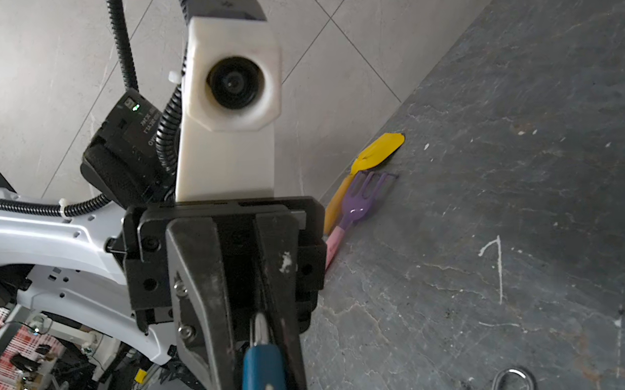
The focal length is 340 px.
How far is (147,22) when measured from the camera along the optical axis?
0.587m

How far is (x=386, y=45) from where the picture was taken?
2.320 ft

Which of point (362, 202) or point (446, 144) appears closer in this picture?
point (446, 144)

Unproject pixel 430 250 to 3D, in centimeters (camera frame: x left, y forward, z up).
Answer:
(-13.4, 41.1, -6.3)

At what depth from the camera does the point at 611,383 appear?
23.8cm

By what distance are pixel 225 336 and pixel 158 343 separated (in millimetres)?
368

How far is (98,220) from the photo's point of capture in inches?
10.94

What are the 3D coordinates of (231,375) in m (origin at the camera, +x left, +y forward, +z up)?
(0.025, 0.099, -0.053)

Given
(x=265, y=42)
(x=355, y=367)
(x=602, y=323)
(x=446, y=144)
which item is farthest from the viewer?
(x=446, y=144)

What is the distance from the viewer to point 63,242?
26.9 cm

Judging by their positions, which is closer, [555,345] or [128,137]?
[128,137]

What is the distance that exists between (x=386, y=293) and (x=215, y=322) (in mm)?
342

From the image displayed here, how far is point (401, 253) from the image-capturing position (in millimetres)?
440

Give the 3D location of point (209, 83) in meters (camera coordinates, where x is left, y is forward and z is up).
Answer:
(0.039, 0.126, 0.038)

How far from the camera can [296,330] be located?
0.384 ft

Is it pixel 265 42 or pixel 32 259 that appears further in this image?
pixel 32 259

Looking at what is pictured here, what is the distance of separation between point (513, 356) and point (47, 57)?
0.760m

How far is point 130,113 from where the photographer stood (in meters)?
0.206

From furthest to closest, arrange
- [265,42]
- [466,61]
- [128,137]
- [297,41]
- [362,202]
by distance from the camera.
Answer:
[297,41], [466,61], [362,202], [128,137], [265,42]

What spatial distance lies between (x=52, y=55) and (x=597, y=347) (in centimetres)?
78.6

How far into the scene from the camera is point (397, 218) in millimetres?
486

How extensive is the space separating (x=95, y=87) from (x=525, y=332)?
2.310 feet

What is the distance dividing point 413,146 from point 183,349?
1.584ft
